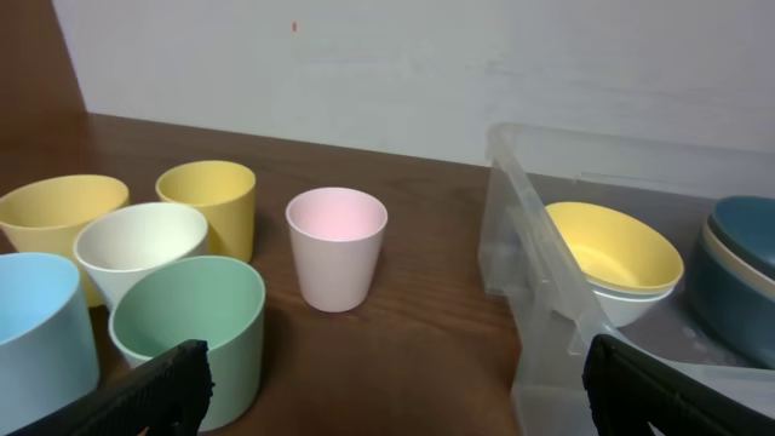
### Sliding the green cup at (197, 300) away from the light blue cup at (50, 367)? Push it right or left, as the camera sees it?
Right

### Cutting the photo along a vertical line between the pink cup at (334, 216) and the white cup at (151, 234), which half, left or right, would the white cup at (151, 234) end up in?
Left

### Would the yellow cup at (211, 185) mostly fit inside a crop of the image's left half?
Yes

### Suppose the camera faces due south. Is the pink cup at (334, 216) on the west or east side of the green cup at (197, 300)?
West

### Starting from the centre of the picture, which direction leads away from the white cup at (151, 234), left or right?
Right

